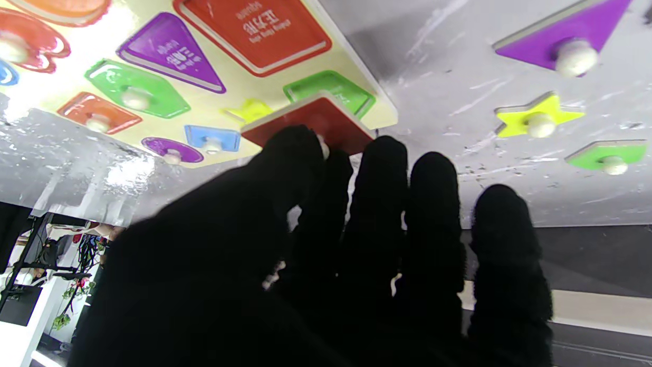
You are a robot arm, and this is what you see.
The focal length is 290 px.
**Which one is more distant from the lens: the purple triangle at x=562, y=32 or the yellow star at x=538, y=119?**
The yellow star.

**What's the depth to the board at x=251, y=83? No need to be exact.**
15 centimeters.

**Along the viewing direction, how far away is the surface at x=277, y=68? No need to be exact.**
14 centimeters.

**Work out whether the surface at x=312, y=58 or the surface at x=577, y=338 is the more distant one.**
The surface at x=577, y=338.

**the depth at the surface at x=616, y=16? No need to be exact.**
10 centimeters.

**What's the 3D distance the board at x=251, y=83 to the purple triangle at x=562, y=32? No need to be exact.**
14 centimeters.

